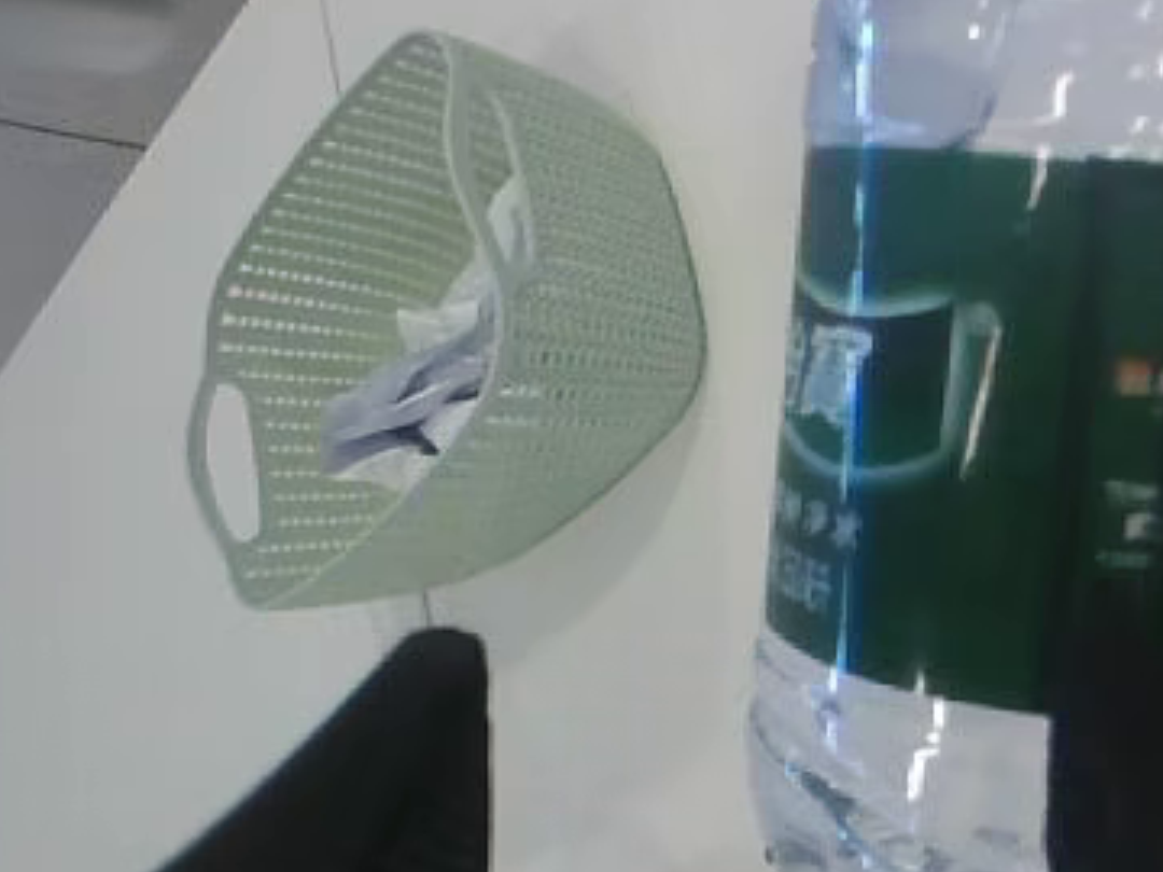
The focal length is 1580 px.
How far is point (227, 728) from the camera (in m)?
0.799
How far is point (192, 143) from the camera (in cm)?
92.1
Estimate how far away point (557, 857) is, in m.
0.582
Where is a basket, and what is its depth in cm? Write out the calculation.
Pixel: (379, 211)
Opposite edges: (223, 546), (637, 133)
Apparent size = sqrt((637 - 223)^2 + (546 - 133)^2) = 585 px
Actual size: about 22.6 cm
Depth = focal length * actual size / apparent size = 1580 * 22.6 / 585 = 61.0 cm
